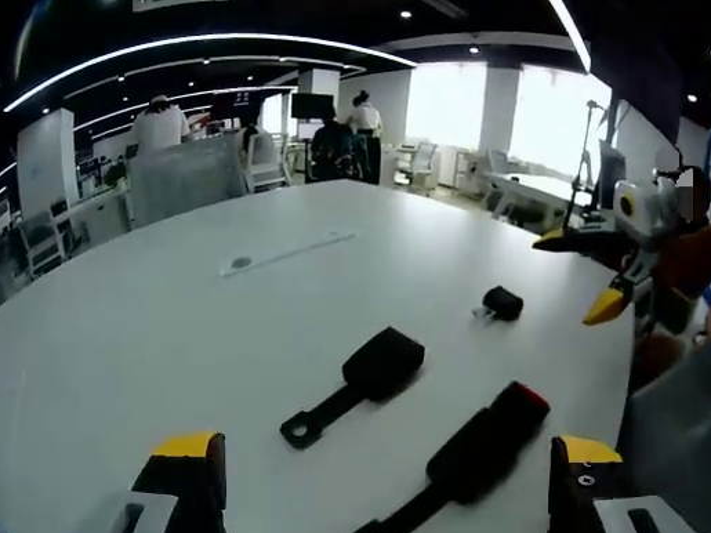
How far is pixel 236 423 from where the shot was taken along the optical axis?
0.23 m

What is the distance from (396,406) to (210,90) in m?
7.38

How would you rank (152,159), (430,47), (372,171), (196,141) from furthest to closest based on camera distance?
(430,47) → (372,171) → (196,141) → (152,159)

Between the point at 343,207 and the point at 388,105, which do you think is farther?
the point at 388,105

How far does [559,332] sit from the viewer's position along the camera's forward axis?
0.34 metres

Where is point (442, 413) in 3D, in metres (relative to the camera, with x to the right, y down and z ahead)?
(0.080, 0.136, 0.238)

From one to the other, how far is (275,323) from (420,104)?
542.3 centimetres

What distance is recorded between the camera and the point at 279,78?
568.5 centimetres

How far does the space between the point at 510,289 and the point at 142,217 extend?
1141 millimetres

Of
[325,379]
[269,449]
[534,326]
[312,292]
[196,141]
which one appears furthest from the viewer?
[196,141]

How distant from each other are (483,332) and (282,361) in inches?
9.93

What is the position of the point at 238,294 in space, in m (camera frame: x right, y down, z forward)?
(-0.183, 0.040, 0.429)

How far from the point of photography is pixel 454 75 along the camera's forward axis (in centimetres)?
400.5

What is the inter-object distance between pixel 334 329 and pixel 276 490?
210 millimetres

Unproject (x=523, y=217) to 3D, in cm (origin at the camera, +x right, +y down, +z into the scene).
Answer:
(151.8, -48.5, 233.2)

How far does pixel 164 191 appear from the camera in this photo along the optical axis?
2.956 ft

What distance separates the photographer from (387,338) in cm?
29.2

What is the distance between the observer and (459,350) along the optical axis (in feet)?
1.04

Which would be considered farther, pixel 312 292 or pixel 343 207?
pixel 343 207

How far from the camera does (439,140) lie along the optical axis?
4.58 meters

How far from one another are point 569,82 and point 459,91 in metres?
1.87

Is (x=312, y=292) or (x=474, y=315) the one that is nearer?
(x=474, y=315)

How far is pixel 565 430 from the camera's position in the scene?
198mm
